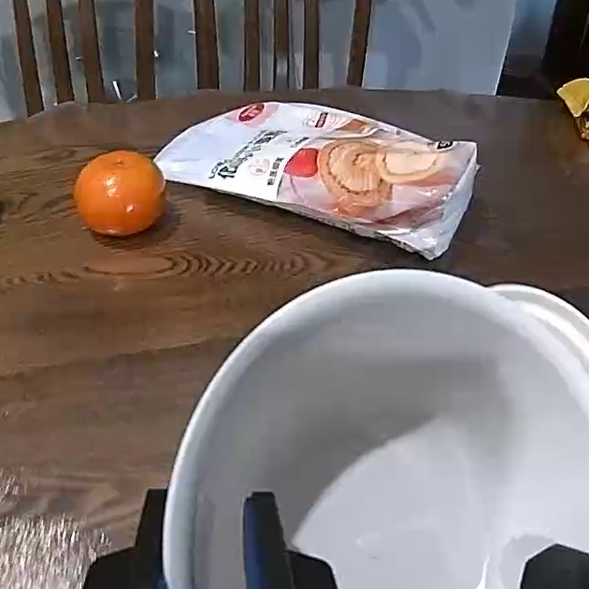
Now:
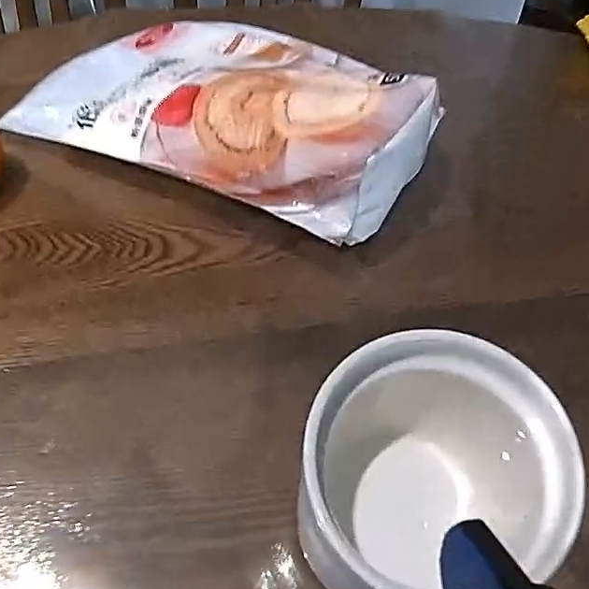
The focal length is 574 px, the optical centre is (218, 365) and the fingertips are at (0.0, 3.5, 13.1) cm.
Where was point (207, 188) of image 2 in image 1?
[329, 221]
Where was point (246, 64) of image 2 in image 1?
[341, 134]
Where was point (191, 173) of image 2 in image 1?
[317, 210]
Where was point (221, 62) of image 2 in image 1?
[319, 132]
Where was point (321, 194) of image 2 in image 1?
[415, 221]
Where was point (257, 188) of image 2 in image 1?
[371, 219]
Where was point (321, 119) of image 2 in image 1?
[409, 171]
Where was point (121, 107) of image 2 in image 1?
[255, 163]
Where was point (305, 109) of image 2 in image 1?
[397, 165]
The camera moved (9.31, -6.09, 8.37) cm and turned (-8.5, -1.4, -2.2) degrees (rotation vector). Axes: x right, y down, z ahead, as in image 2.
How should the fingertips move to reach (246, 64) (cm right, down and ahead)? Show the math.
In image 1: (341, 134)
Lens distortion: too large to triangulate
Depth ≈ 28.2 cm
Right of the camera ≈ 1.5 cm
Down from the camera ≈ -16.4 cm
From the fingertips = (right, down, depth) − fingertips = (1.5, -16.4, 28.2) − (0.0, 3.5, 13.1) = (1.5, -19.9, 15.1) cm
Between the fingers? no
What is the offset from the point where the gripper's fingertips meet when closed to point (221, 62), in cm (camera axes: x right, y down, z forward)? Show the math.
In image 1: (319, 132)
Lens distortion: too large to triangulate
Depth ≈ 29.0 cm
Right of the camera ≈ 0.1 cm
Down from the camera ≈ -17.0 cm
From the fingertips = (right, down, depth) − fingertips = (0.1, -17.0, 29.0) − (0.0, 3.5, 13.1) = (0.1, -20.5, 15.9) cm
Between the fingers? no
